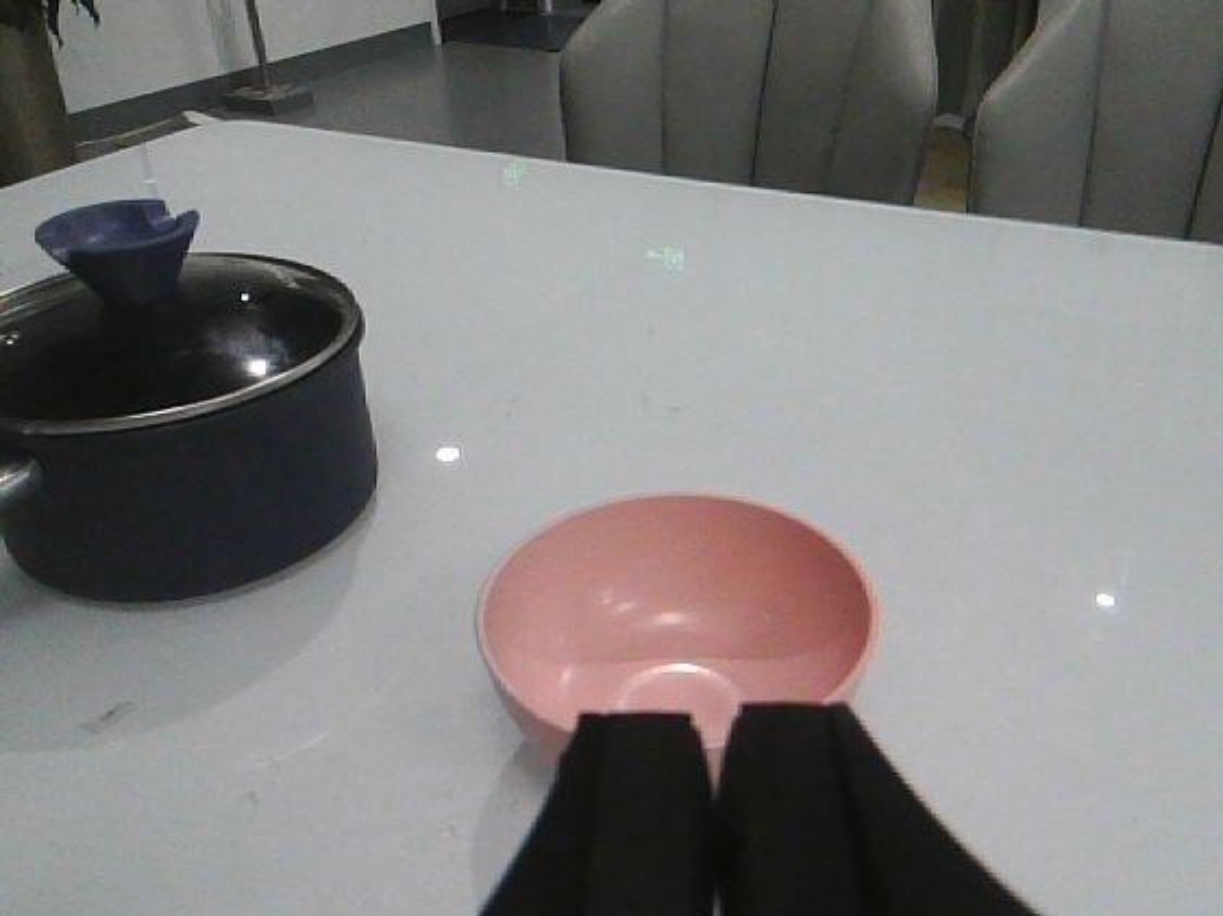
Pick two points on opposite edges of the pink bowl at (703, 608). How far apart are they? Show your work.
True size ≈ 13.3 cm
Opposite edges: (477, 623), (875, 628)
Apparent size = √((875 − 477)² + (628 − 623)²) = 398 px
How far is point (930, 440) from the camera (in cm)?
57.2
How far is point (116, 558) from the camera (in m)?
0.43
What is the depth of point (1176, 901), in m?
0.33
